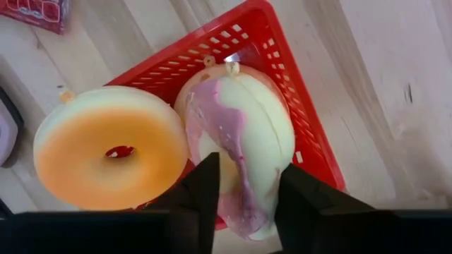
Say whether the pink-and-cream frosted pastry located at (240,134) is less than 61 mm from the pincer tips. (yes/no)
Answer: Yes
